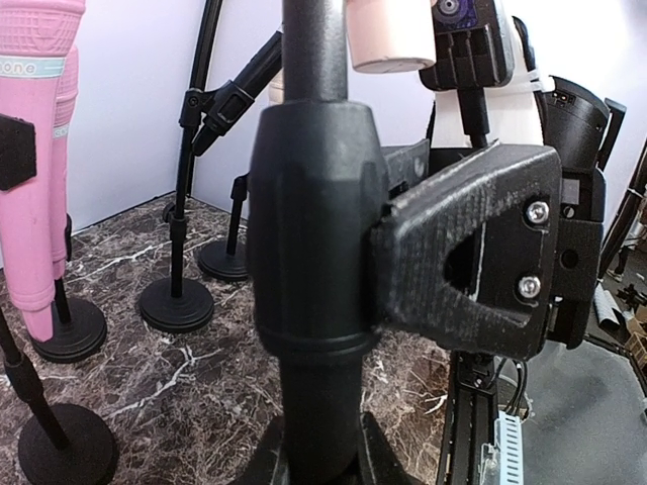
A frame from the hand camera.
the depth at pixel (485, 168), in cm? 6.9 cm or so.
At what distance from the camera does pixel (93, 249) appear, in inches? The depth is 21.1 in.
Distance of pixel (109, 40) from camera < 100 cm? Yes.
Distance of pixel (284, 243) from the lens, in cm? 5.1 cm from the camera.
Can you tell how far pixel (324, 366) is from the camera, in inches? Somewhere near 2.2 in.
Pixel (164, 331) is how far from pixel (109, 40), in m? Just about 0.528 m.
